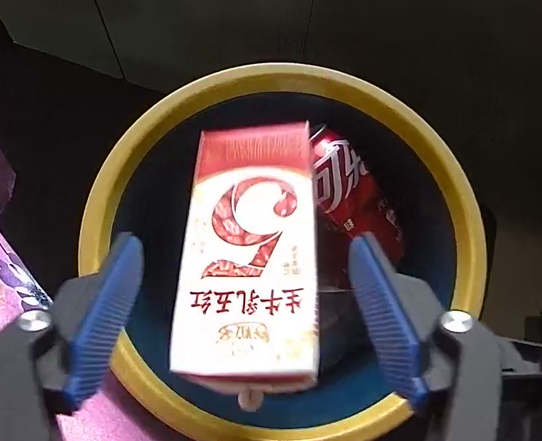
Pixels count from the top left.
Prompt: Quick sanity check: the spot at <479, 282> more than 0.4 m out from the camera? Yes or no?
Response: no

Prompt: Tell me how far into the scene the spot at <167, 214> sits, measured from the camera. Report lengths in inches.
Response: 11 in

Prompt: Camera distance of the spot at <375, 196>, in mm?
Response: 277 mm

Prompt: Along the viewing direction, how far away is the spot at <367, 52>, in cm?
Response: 56 cm

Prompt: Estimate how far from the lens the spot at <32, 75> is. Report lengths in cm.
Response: 94 cm

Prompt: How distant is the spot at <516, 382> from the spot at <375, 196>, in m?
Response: 0.21 m

